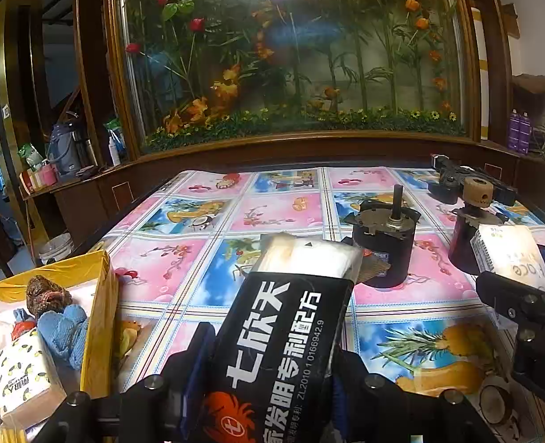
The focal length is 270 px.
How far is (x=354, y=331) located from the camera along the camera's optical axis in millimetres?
193

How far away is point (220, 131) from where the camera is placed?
130.3cm

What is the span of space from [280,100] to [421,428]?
4.460 ft

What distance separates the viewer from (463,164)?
1123 millimetres

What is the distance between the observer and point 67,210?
1343mm

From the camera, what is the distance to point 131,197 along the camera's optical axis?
1395 mm

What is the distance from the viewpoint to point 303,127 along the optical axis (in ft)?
4.167

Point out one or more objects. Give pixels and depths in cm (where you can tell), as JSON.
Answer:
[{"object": "blue cloth", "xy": [65, 331], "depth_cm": 15.4}, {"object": "black packet", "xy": [274, 349], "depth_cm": 8.7}, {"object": "lemon-print pack", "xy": [23, 371]}]

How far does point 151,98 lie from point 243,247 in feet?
4.411

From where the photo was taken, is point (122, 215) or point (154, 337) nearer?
point (154, 337)

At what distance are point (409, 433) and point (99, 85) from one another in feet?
6.031

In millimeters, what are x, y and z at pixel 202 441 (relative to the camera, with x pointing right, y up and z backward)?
(-27, -84, -78)

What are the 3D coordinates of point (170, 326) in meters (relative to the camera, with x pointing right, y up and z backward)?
(-0.090, -0.091, -0.216)

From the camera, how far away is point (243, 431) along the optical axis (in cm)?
7.4

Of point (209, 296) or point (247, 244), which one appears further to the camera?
point (247, 244)

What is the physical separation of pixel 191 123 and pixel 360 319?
1329 mm

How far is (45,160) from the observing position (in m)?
1.346
